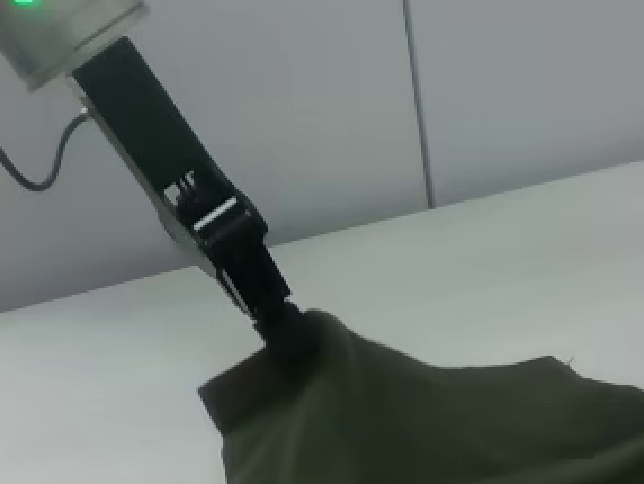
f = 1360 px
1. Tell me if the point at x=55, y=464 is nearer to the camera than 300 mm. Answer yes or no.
No
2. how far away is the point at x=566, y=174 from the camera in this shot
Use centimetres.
89.3 cm
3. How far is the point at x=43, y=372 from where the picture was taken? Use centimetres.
69.4 cm
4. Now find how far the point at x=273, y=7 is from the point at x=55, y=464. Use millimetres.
340 mm
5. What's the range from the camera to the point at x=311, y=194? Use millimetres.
856 mm
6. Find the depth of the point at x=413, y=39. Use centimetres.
84.5 cm
